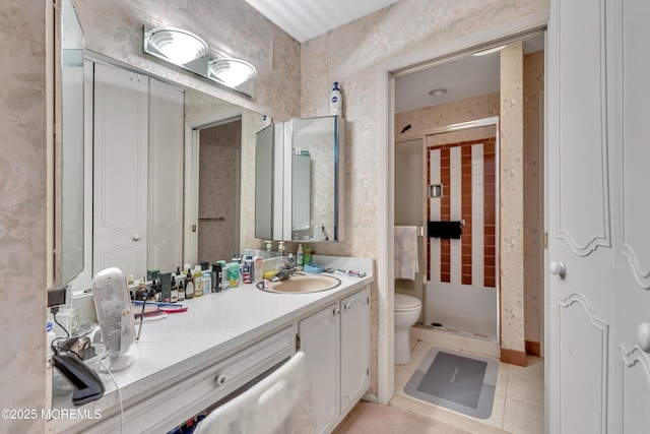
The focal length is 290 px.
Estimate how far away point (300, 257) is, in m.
1.994
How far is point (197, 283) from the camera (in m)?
1.356
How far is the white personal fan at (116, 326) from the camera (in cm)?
72.9
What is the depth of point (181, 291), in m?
1.316
